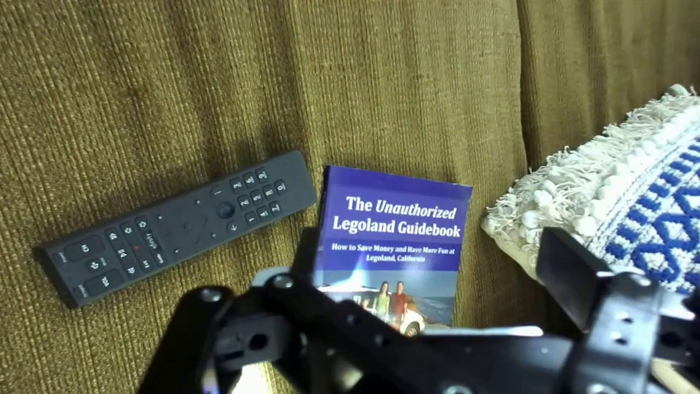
- Judging from the image, how far is the blue Legoland guidebook at x=391, y=249 from the black TV remote at x=180, y=230? Answer in a sentence.
- The distance separating the blue Legoland guidebook and the black TV remote is roughly 0.180m.
- is the black TV remote thinner than 0.03m across
Write 1 for yes and 0 for no.
- 0
- Compute the depth of the blue Legoland guidebook in camera coordinates. Answer in a sentence.
- The depth of the blue Legoland guidebook is 0.365m.
